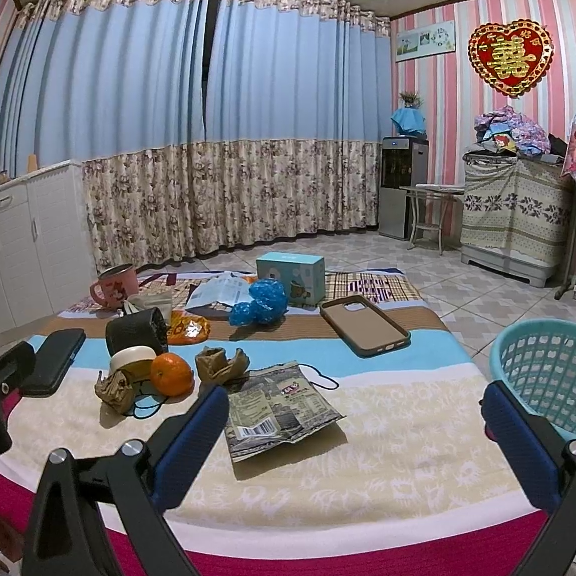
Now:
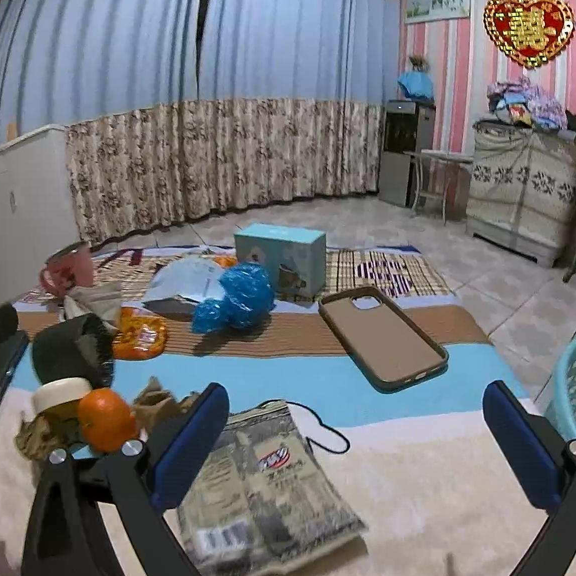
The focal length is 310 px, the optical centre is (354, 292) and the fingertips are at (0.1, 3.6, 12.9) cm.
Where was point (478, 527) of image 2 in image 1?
[425, 434]
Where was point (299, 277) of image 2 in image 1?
[305, 290]
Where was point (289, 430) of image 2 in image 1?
[299, 376]
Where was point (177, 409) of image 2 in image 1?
[226, 362]
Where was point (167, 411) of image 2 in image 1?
[220, 360]
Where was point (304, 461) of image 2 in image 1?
[308, 388]
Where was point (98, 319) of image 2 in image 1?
[160, 313]
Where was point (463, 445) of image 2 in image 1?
[418, 387]
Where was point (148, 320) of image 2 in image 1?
[194, 318]
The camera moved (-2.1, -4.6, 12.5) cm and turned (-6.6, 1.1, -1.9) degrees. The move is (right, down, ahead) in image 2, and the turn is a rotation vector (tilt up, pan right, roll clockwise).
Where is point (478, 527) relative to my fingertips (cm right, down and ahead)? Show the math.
In image 1: (425, 434)
Lens distortion: too large to triangulate
Estimated depth ≈ 13.6 cm
Right of the camera ≈ 7.5 cm
Down from the camera ≈ 14.3 cm
From the fingertips = (right, down, depth) − fingertips = (7.5, 14.3, 13.6) − (0.1, 3.6, 12.9) = (7.4, 10.7, 0.7) cm
Is that point where the fingertips would close? no
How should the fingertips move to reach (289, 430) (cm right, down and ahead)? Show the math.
In image 1: (299, 376)
Lens distortion: too large to triangulate
Estimated depth ≈ 19.2 cm
Right of the camera ≈ -4.4 cm
Down from the camera ≈ 9.4 cm
From the fingertips = (right, down, depth) − fingertips = (-4.4, 9.4, 19.2) − (0.1, 3.6, 12.9) = (-4.5, 5.8, 6.3) cm
Is that point where the fingertips would close? no
